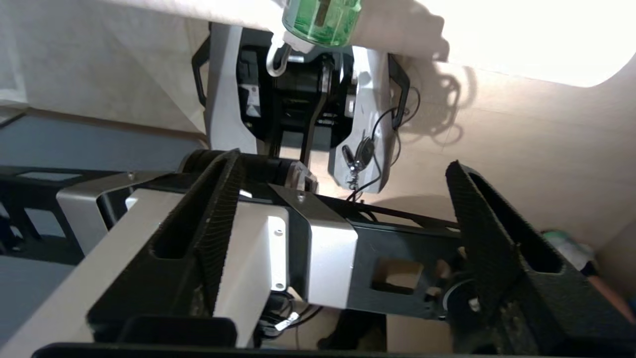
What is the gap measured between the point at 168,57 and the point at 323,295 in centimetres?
107.3

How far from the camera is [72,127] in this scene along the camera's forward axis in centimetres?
131.0

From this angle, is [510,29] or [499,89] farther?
[499,89]

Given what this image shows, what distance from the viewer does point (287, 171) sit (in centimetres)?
48.2

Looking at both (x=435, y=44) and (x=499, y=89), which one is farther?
(x=499, y=89)

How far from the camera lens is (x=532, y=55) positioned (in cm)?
26.7

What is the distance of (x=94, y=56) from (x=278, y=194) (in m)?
1.22

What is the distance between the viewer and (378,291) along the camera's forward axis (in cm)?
40.0

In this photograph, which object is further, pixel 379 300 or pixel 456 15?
pixel 379 300

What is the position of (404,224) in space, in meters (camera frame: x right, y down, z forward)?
(0.098, 0.052, 0.371)

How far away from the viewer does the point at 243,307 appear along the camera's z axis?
338 mm

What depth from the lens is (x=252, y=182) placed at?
436mm

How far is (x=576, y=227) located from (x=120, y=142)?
5.947ft

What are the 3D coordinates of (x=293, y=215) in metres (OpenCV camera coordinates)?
(-0.030, 0.041, 0.372)

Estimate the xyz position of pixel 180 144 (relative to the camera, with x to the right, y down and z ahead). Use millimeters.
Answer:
(-571, -145, 1317)

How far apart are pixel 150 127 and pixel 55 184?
1.10 m

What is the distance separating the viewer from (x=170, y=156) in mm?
1256

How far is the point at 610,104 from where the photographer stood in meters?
0.91

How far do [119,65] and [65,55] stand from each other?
21.9 cm

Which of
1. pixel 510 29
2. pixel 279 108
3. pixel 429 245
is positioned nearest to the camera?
pixel 510 29

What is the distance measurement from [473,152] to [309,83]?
631 millimetres

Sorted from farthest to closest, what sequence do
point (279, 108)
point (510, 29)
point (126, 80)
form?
point (126, 80)
point (279, 108)
point (510, 29)

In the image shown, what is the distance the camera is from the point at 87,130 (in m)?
1.31
